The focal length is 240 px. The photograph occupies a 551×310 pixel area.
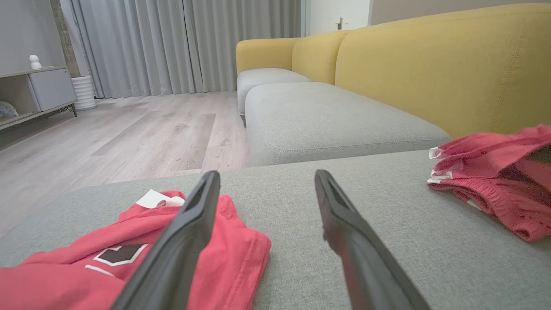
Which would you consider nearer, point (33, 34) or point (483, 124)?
point (483, 124)

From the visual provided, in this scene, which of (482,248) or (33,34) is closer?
(482,248)

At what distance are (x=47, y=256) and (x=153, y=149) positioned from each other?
144.8 cm

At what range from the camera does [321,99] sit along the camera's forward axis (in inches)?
38.92

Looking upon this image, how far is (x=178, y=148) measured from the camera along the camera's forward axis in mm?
1506

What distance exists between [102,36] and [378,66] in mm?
3422

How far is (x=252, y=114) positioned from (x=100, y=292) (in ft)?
3.064

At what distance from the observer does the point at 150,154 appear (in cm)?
142.5

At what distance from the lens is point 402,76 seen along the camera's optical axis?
0.964 metres

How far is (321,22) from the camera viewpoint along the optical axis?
2.565 m

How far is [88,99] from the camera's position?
101.08 inches

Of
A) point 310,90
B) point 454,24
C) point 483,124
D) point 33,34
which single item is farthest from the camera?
point 33,34

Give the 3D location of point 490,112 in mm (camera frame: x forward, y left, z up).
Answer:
(651, -574, 113)

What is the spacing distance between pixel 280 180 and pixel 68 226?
0.292 metres

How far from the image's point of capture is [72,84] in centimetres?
224.6

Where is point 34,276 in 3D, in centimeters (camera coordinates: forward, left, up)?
(14.9, 16.3, -8.2)

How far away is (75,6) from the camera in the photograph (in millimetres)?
2778
